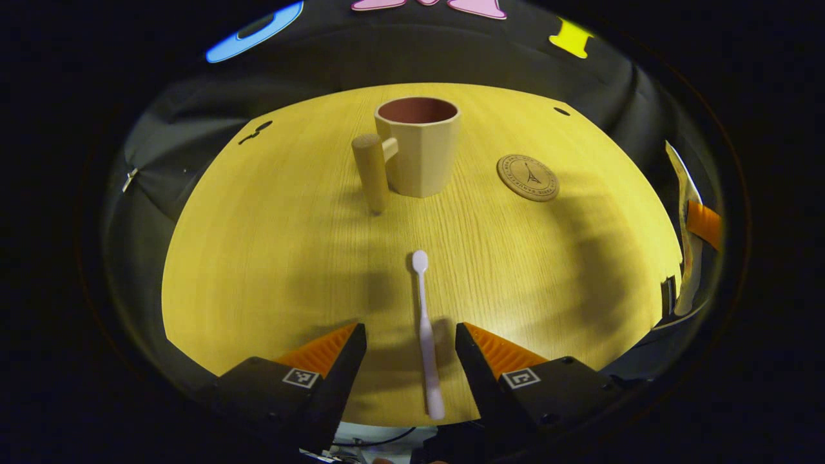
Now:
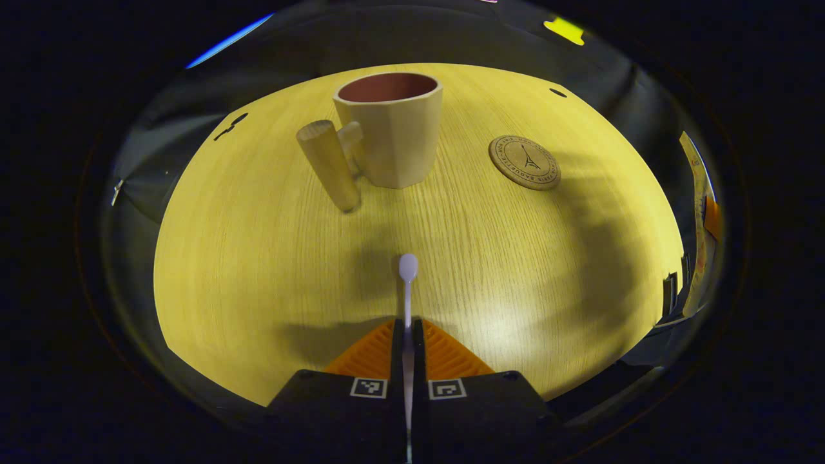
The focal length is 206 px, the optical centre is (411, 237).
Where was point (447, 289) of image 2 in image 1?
[462, 282]
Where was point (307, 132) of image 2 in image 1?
[360, 142]
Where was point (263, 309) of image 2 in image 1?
[288, 298]
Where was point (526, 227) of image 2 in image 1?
[528, 233]
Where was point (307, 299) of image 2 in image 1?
[335, 289]
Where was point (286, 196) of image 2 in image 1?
[318, 199]
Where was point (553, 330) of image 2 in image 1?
[554, 322]
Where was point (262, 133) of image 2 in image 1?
[289, 140]
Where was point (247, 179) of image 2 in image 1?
[277, 181]
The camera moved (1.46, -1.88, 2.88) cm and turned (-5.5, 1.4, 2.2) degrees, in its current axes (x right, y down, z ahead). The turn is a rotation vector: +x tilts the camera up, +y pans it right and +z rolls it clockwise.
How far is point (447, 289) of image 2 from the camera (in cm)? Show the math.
Match in image 1: (462, 282)
Lens distortion: too large to triangulate
Depth ≈ 15.4 cm
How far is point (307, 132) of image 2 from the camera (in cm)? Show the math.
Match in image 1: (360, 142)
Lens distortion: too large to triangulate
Depth ≈ 9.3 cm
